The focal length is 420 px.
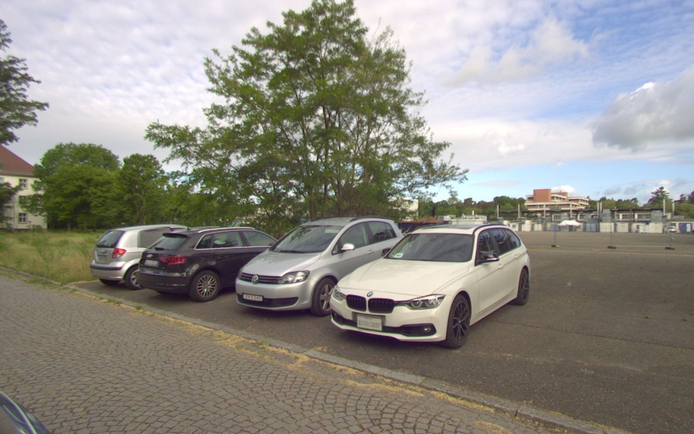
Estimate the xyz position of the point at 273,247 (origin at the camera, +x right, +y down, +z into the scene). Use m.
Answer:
(-1.40, 0.58, 8.10)

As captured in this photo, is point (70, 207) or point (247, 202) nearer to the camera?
point (247, 202)

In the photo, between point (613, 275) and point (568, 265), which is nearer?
point (613, 275)

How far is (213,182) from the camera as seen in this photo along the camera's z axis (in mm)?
12972

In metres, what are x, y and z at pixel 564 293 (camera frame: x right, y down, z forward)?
(4.27, 1.46, 8.06)

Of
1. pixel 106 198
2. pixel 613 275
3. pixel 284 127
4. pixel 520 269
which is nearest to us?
pixel 520 269

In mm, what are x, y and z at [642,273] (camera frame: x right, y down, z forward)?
(7434, 1384, 10267)

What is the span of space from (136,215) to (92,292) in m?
56.0

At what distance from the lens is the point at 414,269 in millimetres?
5371

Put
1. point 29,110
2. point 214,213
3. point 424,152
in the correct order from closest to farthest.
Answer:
point 214,213 < point 424,152 < point 29,110

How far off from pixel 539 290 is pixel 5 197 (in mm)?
67585

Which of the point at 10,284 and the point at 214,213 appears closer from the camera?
the point at 10,284

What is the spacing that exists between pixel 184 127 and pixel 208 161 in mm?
1442

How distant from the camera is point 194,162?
1495cm

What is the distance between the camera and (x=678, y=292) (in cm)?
792

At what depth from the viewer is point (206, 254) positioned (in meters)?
8.44

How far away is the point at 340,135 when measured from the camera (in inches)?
560

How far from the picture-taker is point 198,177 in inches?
537

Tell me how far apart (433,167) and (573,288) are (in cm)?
1224

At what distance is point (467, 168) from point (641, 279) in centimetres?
1134

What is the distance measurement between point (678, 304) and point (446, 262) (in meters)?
4.47

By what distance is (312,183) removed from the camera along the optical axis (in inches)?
550

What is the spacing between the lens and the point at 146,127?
14.0m
